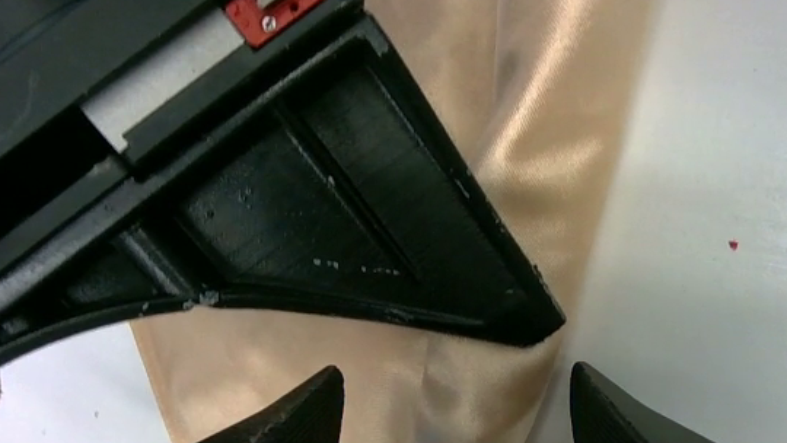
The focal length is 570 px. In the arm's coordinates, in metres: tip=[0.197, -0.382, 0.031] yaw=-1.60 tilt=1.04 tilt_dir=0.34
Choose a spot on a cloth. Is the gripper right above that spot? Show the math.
Cloth: at (519, 42)
Spot straight below the gripper: (464, 374)
Gap right in the image ~ 0.018 m
Gap up in the image ~ 0.087 m
Image right, in the arm's axes = (cos(yaw), sin(yaw)) = (cos(-1.60), sin(-1.60)) = (-0.029, -1.000)
Image up, in the arm's axes = (-sin(yaw), cos(yaw)) = (1.000, -0.029)
Move = gap right * image right + gap up * image up = 0.018 * (-0.029, -1.000) + 0.087 * (1.000, -0.029) = (0.086, -0.021) m
New position = tip + move = (0.197, -0.382) + (0.086, -0.021) = (0.283, -0.403) m
Length of the move = sqrt(0.086**2 + (-0.021)**2) = 0.089 m
Lined up (within 0.02 m)? 0.089 >= 0.02, so no
